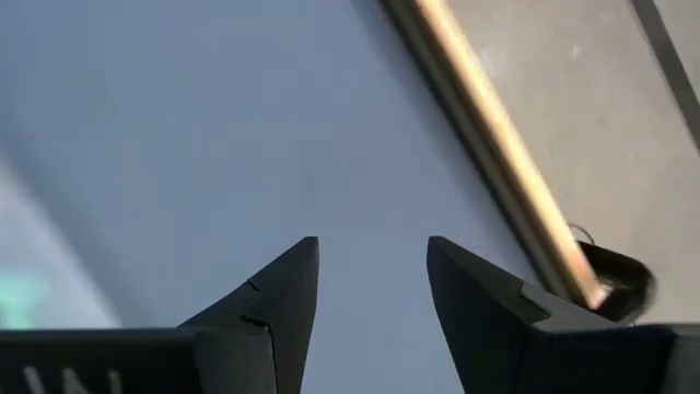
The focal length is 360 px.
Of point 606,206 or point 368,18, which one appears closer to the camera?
point 368,18

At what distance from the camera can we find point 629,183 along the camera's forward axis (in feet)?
3.968

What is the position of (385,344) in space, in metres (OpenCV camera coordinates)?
(0.029, 0.117, 0.281)

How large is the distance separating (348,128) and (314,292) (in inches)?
7.33

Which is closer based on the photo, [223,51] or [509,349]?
[509,349]

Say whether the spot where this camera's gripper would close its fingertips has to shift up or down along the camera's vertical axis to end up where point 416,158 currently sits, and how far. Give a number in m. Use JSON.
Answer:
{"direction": "up", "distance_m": 0.048}

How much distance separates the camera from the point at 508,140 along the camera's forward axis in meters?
0.268

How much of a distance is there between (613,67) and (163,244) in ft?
4.747

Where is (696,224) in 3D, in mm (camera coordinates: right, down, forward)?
(1234, 101, 1251)

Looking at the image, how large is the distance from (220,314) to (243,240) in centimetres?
21.0

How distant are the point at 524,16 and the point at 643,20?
0.425m

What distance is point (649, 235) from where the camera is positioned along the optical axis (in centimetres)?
123.2

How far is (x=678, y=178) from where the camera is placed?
1231 millimetres

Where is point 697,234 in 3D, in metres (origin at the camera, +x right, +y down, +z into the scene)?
(1.241, 0.136, 1.254)

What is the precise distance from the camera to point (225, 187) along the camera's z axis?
0.259m

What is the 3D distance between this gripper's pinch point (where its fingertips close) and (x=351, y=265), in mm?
168

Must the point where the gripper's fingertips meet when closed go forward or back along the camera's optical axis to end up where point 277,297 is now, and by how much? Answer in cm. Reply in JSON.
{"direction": "back", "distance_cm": 4.2}

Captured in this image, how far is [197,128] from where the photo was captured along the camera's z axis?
0.833ft

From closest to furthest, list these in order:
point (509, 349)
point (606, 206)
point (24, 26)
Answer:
1. point (509, 349)
2. point (24, 26)
3. point (606, 206)

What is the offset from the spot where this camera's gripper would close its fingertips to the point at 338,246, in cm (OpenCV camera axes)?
(-1.8, 2.0, 16.2)

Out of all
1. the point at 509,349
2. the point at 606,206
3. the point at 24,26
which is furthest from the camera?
the point at 606,206

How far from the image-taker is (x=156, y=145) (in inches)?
9.91

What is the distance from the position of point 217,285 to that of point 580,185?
1277 mm

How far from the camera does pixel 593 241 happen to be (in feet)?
3.953

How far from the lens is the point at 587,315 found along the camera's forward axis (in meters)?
0.063

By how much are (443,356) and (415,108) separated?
0.198 m

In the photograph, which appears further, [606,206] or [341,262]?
[606,206]
